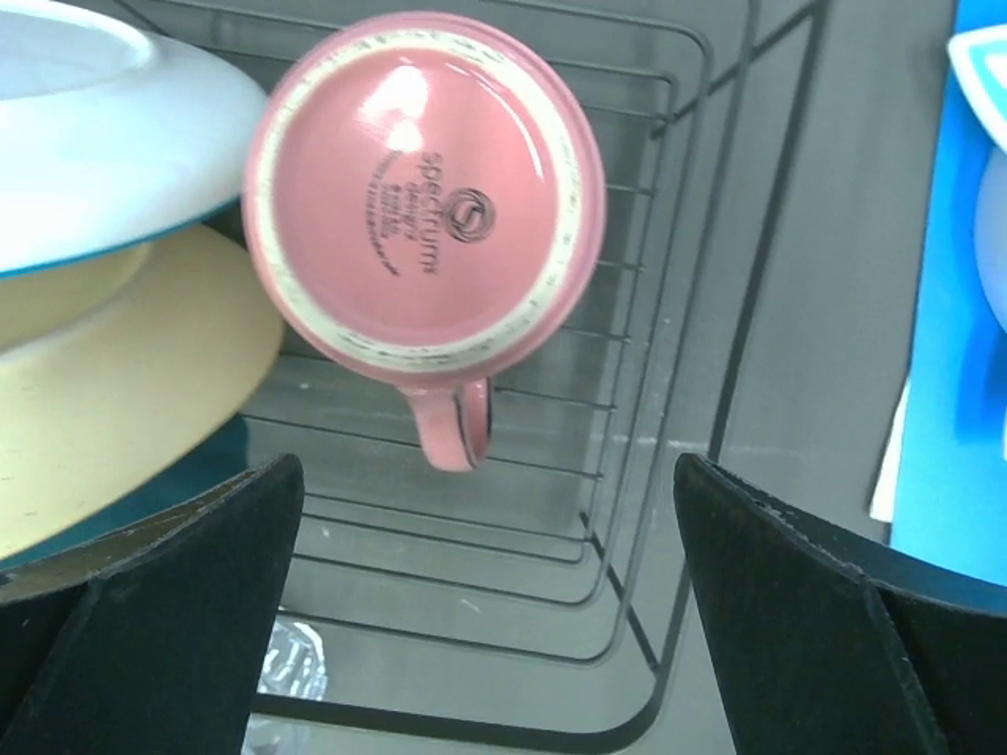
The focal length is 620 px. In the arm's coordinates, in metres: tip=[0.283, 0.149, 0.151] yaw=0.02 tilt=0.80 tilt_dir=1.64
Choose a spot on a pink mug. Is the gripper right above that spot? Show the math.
Pink mug: at (425, 176)
Spot straight below the gripper: (505, 403)
Error right in the image ≈ -0.015 m
Error up in the image ≈ 0.067 m
Image right, in the arm's axes = (cos(yaw), sin(yaw)) = (cos(0.02), sin(0.02)) = (1.000, 0.020)
Image up, in the arm's axes = (-sin(yaw), cos(yaw)) = (-0.020, 1.000)
Move = error right × image right + error up × image up = -0.015 × (1.000, 0.020) + 0.067 × (-0.020, 1.000) = (-0.016, 0.067) m
Target = tip + move = (0.283, 0.149) + (-0.016, 0.067) = (0.267, 0.216) m
Length of the move = √((-0.016)² + 0.067²) = 0.069 m
Lined up (within 0.02 m)? 0.069 ≥ 0.02, so no
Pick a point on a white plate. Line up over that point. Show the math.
White plate: at (128, 126)
Spot straight below the gripper: (505, 403)
Error right in the image ≈ -0.092 m
Error up in the image ≈ 0.083 m
Image right, in the arm's axes = (cos(yaw), sin(yaw)) = (cos(0.02), sin(0.02)) = (1.000, 0.020)
Image up, in the arm's axes = (-sin(yaw), cos(yaw)) = (-0.020, 1.000)
Move = error right × image right + error up × image up = -0.092 × (1.000, 0.020) + 0.083 × (-0.020, 1.000) = (-0.094, 0.081) m
Target = tip + move = (0.283, 0.149) + (-0.094, 0.081) = (0.189, 0.230) m
Length of the move = √((-0.094)² + 0.081²) = 0.124 m
Already lined up (within 0.02 m)? 0.124 ≥ 0.02, so no
